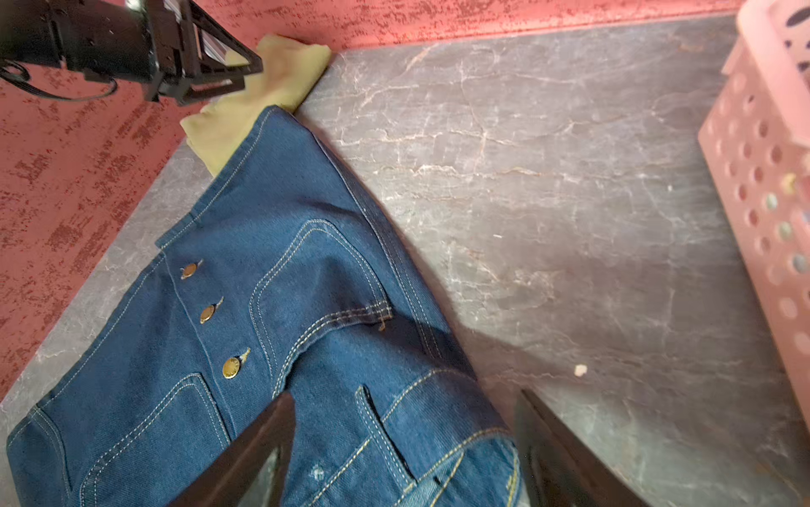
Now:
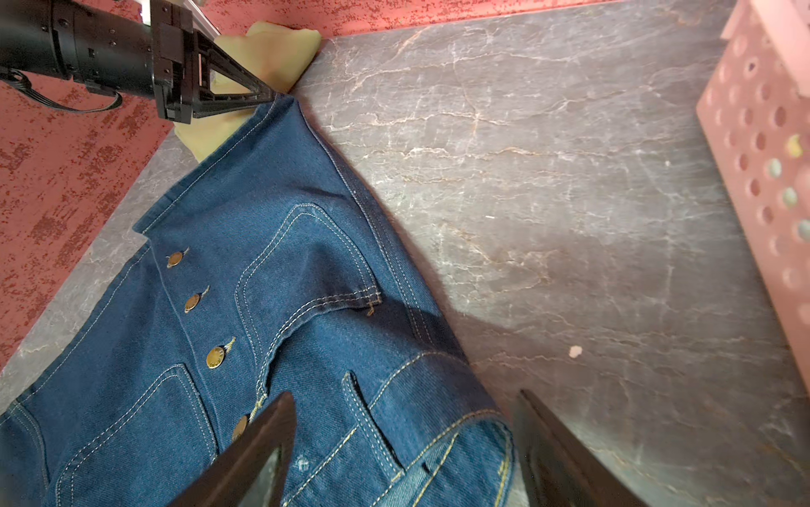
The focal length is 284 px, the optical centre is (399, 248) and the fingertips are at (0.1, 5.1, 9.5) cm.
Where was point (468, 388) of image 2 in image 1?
[478, 406]
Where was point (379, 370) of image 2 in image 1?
[392, 385]
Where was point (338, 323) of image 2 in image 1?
[352, 338]
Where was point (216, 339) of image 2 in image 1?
[231, 350]
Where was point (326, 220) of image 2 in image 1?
[337, 236]
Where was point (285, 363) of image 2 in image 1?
[300, 376]
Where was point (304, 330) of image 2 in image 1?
[319, 344]
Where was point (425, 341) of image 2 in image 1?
[435, 357]
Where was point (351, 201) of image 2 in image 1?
[362, 218]
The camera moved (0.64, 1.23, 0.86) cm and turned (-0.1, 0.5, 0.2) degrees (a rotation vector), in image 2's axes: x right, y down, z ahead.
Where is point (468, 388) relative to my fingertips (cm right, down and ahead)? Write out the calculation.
In image 1: (478, 406)
Lens distortion: small, but non-square pixels can throw off triangulation
Estimated depth ≈ 14.3 cm
Right of the camera ≈ 3.4 cm
Down from the camera ≈ 6.5 cm
From the fingertips = (right, down, depth) − fingertips = (3.4, 6.5, 14.3) − (0.1, 5.1, 9.5) = (3.3, 1.4, 4.8) cm
Between the fingers? no
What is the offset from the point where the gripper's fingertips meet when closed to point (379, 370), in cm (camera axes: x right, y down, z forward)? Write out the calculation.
In image 1: (392, 385)
Lens distortion: small, but non-square pixels can throw off triangulation
Estimated depth ≈ 16.9 cm
Right of the camera ≈ -1.2 cm
Down from the camera ≈ 6.8 cm
From the fingertips = (right, down, depth) − fingertips = (-1.2, 6.8, 16.9) − (0.1, 5.1, 9.5) = (-1.3, 1.7, 7.4) cm
Between the fingers? no
